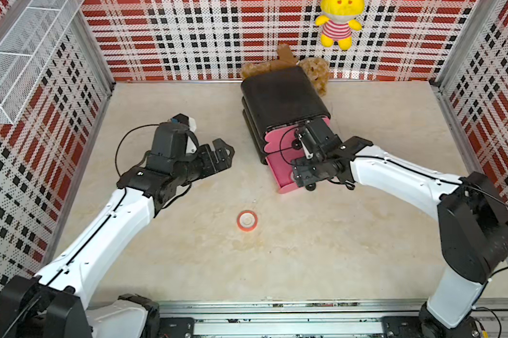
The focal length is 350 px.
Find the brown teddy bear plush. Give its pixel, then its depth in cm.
(317, 70), 115.4 cm
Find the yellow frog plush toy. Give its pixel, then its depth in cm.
(341, 2), 93.5 cm
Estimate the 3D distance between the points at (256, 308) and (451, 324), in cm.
40.6
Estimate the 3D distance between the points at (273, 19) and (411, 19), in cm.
42.9
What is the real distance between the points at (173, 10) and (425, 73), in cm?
88.3
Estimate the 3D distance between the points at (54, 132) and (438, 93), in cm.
122.6
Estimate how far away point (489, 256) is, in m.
0.474
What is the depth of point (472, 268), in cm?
47.9
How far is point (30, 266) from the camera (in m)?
0.862
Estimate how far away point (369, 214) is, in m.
0.938
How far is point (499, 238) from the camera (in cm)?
48.6
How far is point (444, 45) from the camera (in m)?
1.162
